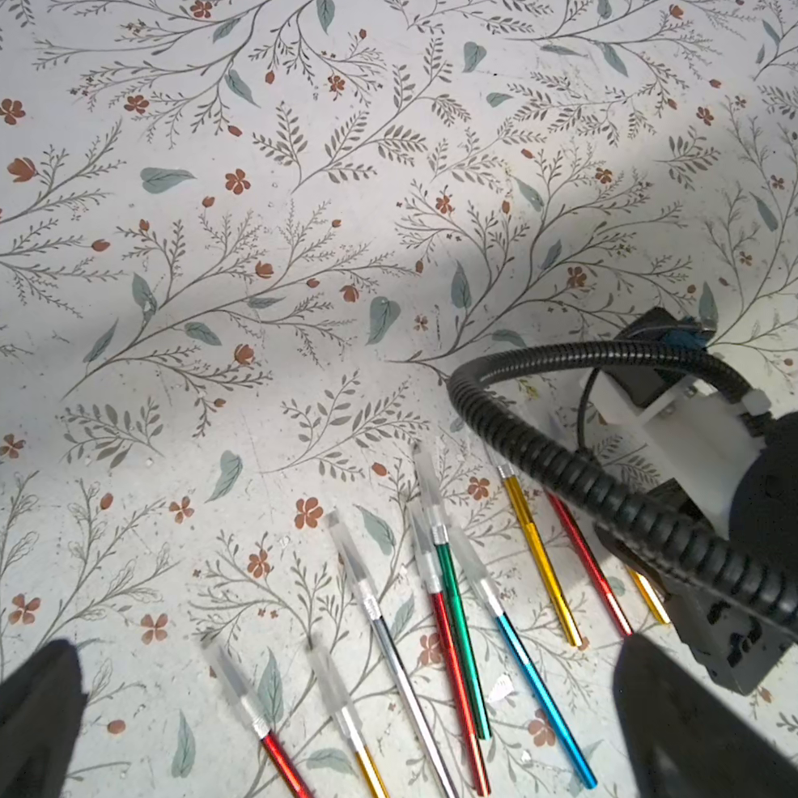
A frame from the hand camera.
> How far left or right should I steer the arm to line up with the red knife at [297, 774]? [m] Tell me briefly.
It's 0.021m to the left.
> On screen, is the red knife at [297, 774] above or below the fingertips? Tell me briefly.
In the frame, the red knife at [297, 774] is below the fingertips.
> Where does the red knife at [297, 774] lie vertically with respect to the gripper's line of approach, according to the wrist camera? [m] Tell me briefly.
Just 0.199m down.
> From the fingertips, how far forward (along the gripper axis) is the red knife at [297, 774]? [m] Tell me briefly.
Looks like 0.086m.
